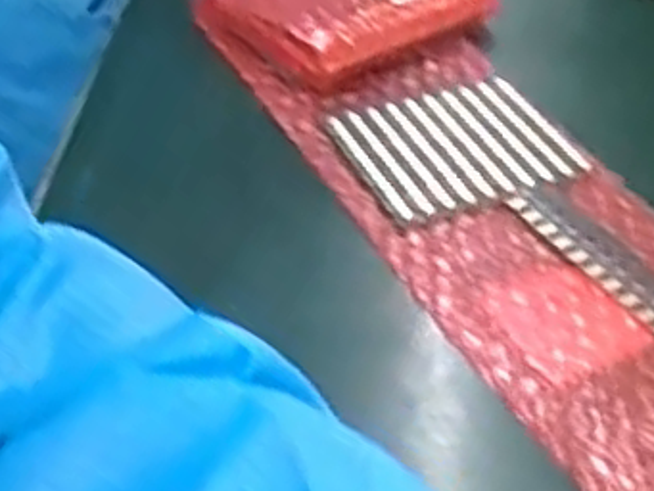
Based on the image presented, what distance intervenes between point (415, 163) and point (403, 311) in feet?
0.292

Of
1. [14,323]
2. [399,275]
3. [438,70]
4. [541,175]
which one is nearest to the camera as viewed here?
[14,323]

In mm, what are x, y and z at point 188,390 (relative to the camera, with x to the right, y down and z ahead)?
(-33, 34, 267)

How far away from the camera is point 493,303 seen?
1.438 ft

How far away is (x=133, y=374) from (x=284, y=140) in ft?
0.845

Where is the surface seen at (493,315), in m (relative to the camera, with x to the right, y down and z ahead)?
(0.064, 0.027, 0.435)

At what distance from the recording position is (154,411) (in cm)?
26.6

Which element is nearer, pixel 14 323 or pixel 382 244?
pixel 14 323

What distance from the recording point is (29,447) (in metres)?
0.279

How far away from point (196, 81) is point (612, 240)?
214mm

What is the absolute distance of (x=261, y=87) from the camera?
55.4 centimetres

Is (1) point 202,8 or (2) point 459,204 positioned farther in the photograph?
(1) point 202,8

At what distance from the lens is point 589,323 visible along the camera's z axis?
0.428 meters

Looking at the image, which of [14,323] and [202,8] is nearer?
[14,323]

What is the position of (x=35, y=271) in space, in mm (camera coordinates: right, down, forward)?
(-82, 7, 319)

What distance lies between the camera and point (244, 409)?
259mm

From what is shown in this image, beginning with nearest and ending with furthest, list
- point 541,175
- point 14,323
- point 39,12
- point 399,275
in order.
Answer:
1. point 14,323
2. point 399,275
3. point 541,175
4. point 39,12

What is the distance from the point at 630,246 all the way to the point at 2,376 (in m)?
0.270

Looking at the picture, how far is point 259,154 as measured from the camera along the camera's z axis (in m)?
0.517

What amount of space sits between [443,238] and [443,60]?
0.139m

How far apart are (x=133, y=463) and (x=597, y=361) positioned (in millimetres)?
209

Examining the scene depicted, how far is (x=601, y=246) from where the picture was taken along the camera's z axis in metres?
0.466

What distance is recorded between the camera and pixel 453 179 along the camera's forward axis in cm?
49.6
